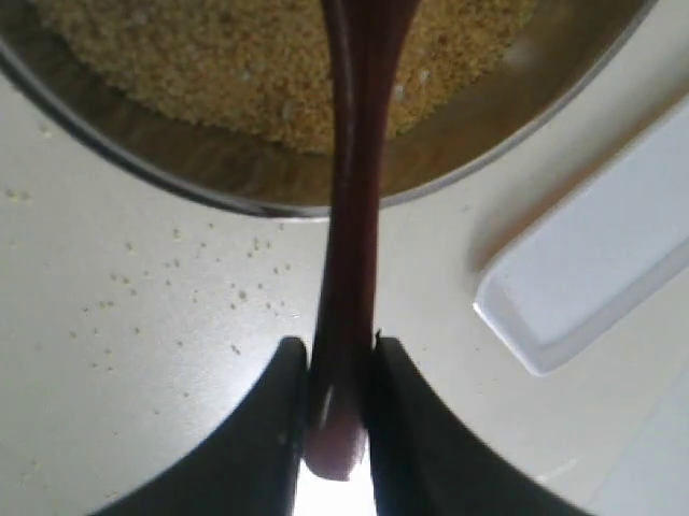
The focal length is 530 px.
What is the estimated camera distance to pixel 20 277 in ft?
0.538

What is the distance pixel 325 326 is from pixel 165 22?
0.207 feet

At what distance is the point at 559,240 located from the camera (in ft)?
1.001

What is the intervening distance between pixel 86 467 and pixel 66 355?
7.7cm

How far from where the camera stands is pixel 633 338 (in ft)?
1.610

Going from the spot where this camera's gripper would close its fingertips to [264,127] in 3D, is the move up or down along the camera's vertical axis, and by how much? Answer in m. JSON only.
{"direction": "up", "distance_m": 0.056}

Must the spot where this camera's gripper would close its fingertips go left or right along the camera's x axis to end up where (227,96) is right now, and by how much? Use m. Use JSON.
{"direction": "left", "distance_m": 0.022}

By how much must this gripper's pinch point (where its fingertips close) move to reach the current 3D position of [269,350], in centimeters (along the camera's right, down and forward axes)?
(-3.3, 2.2, 12.6)

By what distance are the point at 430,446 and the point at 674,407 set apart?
2.564 ft

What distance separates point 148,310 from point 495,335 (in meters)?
0.236

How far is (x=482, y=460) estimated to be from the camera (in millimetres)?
72

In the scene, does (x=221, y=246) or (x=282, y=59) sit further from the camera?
(x=221, y=246)

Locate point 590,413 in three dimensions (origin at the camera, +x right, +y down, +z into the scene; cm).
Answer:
(27.2, 19.5, 58.8)

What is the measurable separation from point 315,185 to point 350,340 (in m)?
0.034

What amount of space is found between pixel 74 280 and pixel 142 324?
34mm

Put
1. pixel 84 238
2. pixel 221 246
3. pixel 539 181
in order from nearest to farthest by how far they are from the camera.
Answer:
pixel 84 238, pixel 221 246, pixel 539 181

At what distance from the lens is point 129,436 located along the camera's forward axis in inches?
9.39

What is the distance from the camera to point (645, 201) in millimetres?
325

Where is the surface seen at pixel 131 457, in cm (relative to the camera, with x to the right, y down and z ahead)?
(-9.8, 10.3, 24.9)

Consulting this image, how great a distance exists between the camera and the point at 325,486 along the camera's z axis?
37.4 centimetres

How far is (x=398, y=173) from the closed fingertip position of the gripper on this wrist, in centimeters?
4.8

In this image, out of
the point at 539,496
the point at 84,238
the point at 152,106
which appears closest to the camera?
the point at 539,496

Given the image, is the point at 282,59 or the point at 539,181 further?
the point at 539,181

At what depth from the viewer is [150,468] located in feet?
0.859

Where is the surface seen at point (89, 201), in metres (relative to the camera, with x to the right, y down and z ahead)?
(-0.075, -0.010, 0.159)

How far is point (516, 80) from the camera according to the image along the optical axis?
0.424 ft

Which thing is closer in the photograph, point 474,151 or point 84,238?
point 474,151
